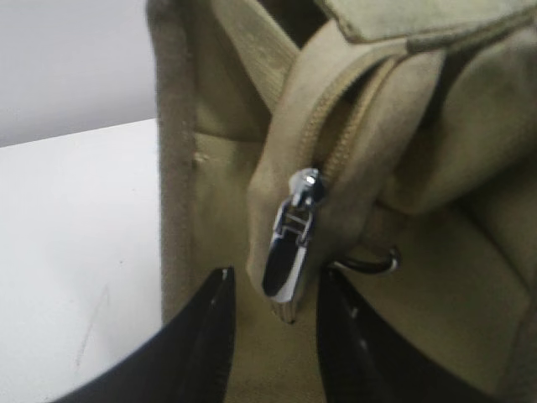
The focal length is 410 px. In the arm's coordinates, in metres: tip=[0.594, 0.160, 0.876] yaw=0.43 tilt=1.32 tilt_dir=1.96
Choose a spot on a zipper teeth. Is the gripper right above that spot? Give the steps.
Zipper teeth: at (334, 164)
Going straight down, the gripper lands at: (278, 301)
Offset right in the picture ≈ 0.004 m
Offset up in the picture ≈ 0.001 m
Picture right, in the arm's axes = (cos(yaw), sin(yaw)) = (cos(0.43), sin(0.43)) = (0.909, 0.417)
Picture up, in the arm's axes = (-sin(yaw), cos(yaw)) = (-0.417, 0.909)
Move = offset right × picture right + offset up × picture up = 0.004 × (0.909, 0.417) + 0.001 × (-0.417, 0.909) = (0.003, 0.003) m
Goal = tip + move = (0.594, 0.160) + (0.003, 0.003) = (0.597, 0.163) m
Length of the move = √(0.003² + 0.003²) = 0.004 m
Lined up (within 0.02 m)? 0.004 < 0.02, so yes
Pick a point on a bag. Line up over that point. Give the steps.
Bag: at (401, 101)
Going straight down, the gripper lands at: (278, 301)
Offset right in the picture ≈ 0.014 m
Offset up in the picture ≈ 0.002 m
Picture right, in the arm's axes = (cos(yaw), sin(yaw)) = (cos(0.43), sin(0.43)) = (0.909, 0.417)
Picture up, in the arm's axes = (-sin(yaw), cos(yaw)) = (-0.417, 0.909)
Move = offset right × picture right + offset up × picture up = 0.014 × (0.909, 0.417) + 0.002 × (-0.417, 0.909) = (0.012, 0.008) m
Goal = tip + move = (0.594, 0.160) + (0.012, 0.008) = (0.606, 0.168) m
Length of the move = √(0.012² + 0.008²) = 0.014 m
Lined up before the move (within 0.02 m)? 0.014 < 0.02, so yes
